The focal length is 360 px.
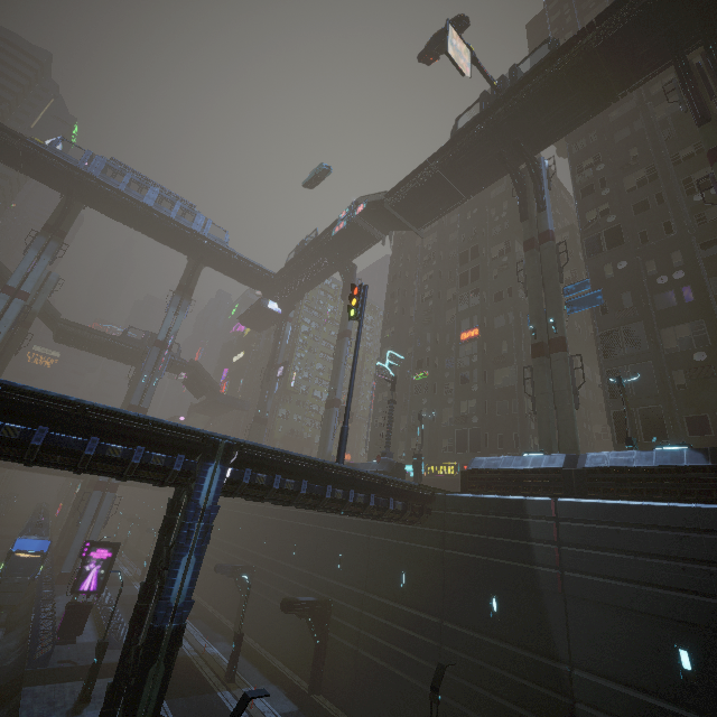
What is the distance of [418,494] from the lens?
1972 cm

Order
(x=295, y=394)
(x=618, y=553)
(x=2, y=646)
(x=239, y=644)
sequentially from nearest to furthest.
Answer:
(x=618, y=553) → (x=239, y=644) → (x=2, y=646) → (x=295, y=394)

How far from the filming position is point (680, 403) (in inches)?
885

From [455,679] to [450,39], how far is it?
43.2m

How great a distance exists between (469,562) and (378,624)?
7.31m

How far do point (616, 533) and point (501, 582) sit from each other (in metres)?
5.59

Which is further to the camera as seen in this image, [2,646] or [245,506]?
[245,506]

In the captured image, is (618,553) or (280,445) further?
(280,445)

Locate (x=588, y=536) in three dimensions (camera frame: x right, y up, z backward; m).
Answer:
(9.23, -7.12, -14.38)

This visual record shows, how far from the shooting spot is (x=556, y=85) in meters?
24.2

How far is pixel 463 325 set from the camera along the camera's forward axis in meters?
37.5

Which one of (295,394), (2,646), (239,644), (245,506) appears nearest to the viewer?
(239,644)

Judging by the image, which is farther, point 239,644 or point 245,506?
point 245,506

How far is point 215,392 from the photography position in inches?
2472

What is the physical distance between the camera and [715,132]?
2016cm

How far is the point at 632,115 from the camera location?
3238cm

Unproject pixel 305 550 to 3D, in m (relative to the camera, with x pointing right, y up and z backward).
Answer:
(-4.22, -15.24, -28.44)

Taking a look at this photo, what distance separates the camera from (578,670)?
13352 mm

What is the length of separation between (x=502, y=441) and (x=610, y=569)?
58.5 feet

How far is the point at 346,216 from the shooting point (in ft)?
132

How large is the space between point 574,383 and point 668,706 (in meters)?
14.2

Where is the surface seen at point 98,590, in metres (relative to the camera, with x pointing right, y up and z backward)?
(-18.40, -16.42, -25.33)

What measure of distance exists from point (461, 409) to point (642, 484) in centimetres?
1972
